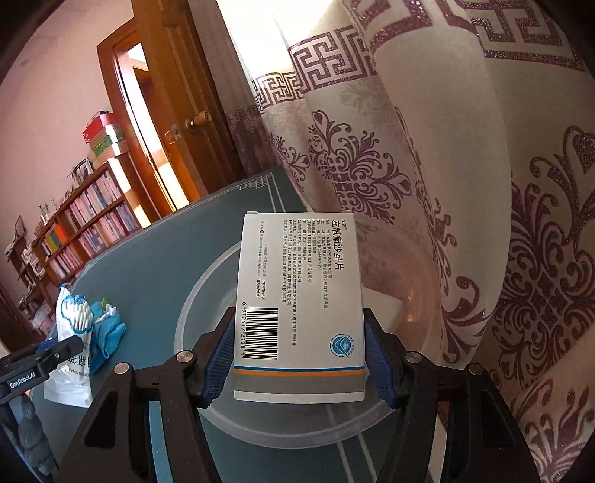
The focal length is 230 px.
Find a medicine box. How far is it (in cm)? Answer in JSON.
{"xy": [297, 293], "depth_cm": 11.0}
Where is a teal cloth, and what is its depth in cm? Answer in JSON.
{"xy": [110, 327], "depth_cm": 21.8}
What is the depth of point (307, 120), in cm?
30.9
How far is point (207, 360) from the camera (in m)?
0.074
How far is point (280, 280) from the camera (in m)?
0.113
